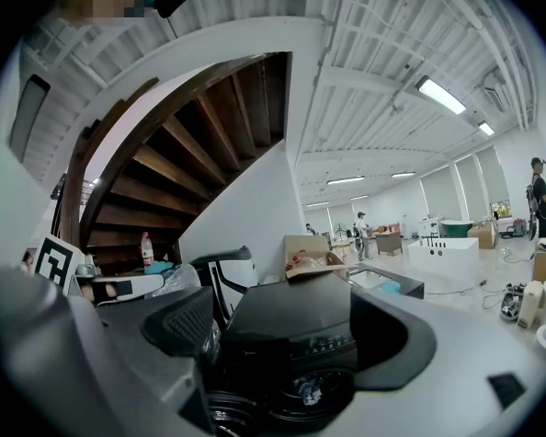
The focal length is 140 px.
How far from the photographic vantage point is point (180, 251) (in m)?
1.77

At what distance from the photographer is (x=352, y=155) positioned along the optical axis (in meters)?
2.53

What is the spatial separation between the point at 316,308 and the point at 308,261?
738 millimetres

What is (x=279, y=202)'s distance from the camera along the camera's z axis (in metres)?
1.86

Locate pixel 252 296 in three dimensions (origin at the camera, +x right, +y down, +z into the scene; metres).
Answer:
(-0.120, 0.441, 0.720)

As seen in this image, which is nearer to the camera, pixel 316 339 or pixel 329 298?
pixel 316 339

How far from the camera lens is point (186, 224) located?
1.74 meters

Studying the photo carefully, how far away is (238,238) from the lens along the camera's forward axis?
178.8 cm

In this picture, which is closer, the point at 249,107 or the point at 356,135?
the point at 249,107

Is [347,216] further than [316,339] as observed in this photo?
Yes

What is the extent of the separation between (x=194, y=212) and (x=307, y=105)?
1.79 m

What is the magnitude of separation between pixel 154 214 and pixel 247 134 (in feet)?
4.23

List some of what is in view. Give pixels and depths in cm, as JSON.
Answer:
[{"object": "machine", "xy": [294, 319], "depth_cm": 42.8}]

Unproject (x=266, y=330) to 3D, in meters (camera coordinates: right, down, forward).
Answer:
(-0.027, 0.380, 0.394)

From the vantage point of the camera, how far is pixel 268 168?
1885 mm

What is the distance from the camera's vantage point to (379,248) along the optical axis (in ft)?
13.29

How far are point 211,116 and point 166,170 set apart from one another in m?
0.55

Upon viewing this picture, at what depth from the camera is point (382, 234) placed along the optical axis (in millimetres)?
3826
